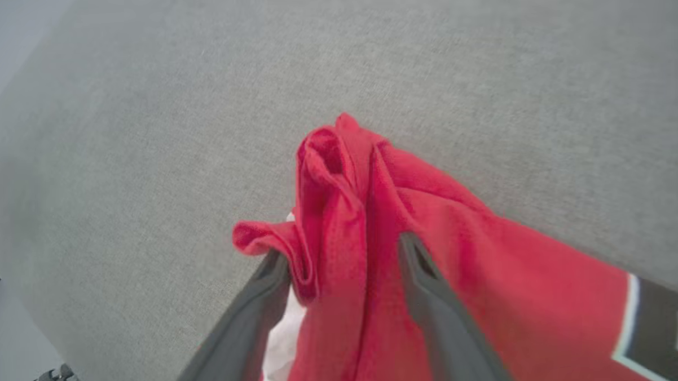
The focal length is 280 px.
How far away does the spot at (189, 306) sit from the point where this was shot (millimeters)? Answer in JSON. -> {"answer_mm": 187}
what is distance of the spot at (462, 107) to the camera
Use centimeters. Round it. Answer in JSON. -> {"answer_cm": 18}
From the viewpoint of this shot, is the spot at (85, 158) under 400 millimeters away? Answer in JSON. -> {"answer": true}
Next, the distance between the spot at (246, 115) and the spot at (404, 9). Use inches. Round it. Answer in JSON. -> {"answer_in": 6}
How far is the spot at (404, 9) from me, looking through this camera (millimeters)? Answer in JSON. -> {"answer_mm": 228}
